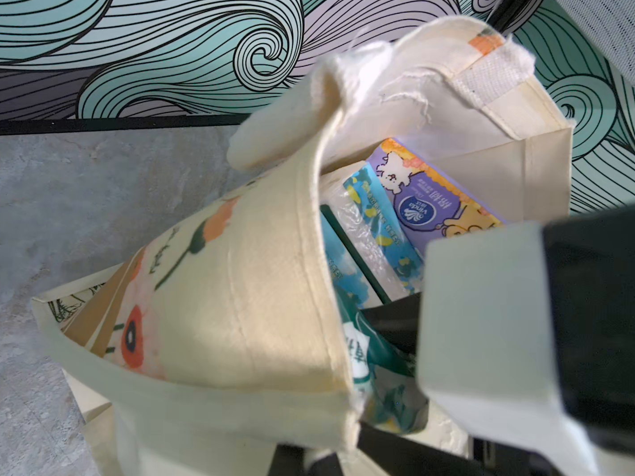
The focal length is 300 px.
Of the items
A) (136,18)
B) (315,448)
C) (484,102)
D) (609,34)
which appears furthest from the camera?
(609,34)

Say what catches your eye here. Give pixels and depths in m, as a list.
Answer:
- purple pack (431, 194): 0.240 m

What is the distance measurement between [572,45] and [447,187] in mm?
579

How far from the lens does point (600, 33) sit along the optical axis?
1.670ft

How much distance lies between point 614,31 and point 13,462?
896 mm

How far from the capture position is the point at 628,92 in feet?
1.761

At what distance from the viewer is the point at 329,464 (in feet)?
0.225

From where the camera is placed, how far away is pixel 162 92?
1.495ft

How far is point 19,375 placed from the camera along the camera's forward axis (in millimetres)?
259

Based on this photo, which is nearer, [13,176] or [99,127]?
[13,176]

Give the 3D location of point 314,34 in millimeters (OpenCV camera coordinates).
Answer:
(-7, -312, 505)

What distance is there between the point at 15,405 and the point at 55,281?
0.112m

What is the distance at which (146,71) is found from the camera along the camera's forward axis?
423 millimetres

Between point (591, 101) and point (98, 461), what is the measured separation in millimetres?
868

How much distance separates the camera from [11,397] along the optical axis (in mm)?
250

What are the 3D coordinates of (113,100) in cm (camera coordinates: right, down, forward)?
(-29.9, -18.8, 42.9)

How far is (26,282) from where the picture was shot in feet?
0.962

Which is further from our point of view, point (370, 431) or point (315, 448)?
point (370, 431)
